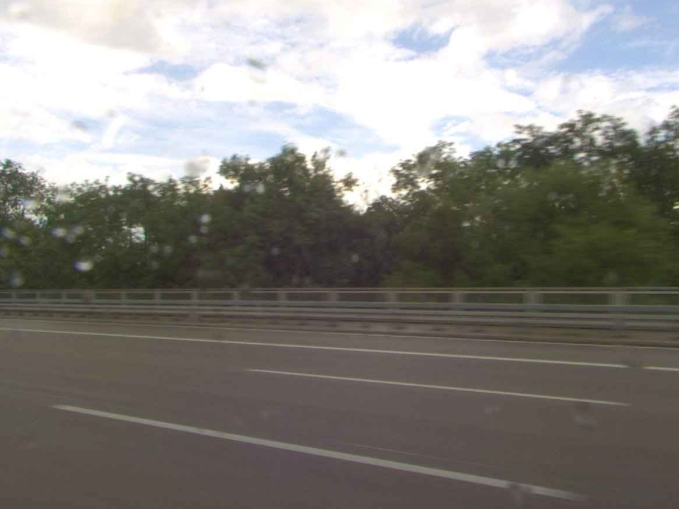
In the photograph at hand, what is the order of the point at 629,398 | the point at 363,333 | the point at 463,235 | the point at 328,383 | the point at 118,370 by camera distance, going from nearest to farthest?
the point at 629,398
the point at 328,383
the point at 118,370
the point at 363,333
the point at 463,235

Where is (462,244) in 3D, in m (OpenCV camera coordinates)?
(7.39, -0.53, 34.54)

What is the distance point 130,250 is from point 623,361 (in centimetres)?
2566

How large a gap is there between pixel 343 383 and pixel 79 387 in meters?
4.07

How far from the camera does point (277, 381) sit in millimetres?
9164

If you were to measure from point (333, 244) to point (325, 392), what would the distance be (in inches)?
1130

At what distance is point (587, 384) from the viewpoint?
8.74 metres

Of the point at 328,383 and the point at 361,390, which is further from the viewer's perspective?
the point at 328,383

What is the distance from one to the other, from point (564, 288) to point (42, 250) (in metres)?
35.4

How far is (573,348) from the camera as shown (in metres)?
13.9

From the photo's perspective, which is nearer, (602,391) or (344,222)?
(602,391)

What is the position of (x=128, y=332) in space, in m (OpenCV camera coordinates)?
(-7.15, 2.53, 19.26)

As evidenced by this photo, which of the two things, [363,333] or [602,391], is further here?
[363,333]

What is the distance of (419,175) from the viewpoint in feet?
172

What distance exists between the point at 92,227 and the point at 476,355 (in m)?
27.3

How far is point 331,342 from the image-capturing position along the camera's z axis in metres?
15.8

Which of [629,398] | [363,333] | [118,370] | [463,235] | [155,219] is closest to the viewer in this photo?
[629,398]

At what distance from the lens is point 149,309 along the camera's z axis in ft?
82.3

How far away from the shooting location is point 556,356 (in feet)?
40.1

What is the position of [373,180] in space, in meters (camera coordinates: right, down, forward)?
(2.72, -5.65, 46.11)

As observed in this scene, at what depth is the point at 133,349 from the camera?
1386 cm

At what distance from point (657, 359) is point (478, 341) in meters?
4.87

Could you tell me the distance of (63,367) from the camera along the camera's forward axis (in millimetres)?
10887
